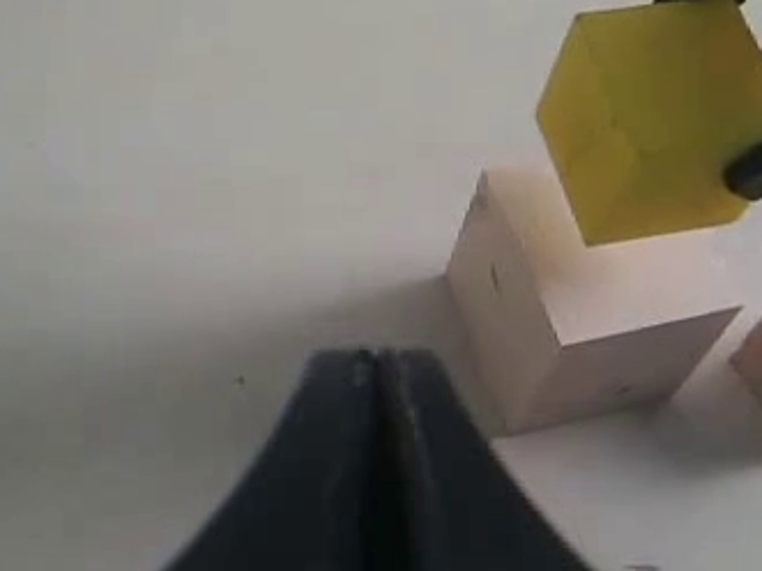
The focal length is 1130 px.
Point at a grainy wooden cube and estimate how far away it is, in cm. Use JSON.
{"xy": [585, 332], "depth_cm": 40.8}
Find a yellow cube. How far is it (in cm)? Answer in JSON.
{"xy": [661, 90], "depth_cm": 35.9}
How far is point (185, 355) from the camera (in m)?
0.464
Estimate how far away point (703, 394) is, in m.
0.489
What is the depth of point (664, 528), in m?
0.448
